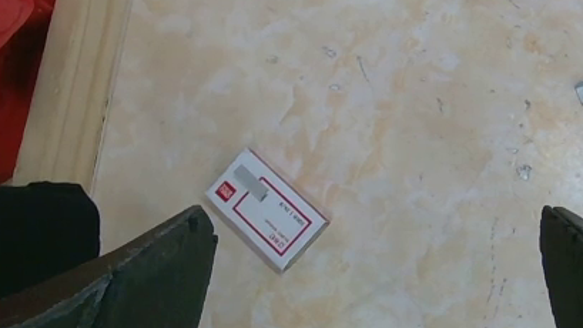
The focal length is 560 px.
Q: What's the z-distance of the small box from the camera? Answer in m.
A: Approx. 0.326 meters.
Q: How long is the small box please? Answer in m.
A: Approx. 0.068 meters.
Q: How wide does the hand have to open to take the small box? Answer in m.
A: Approx. 0.041 meters.
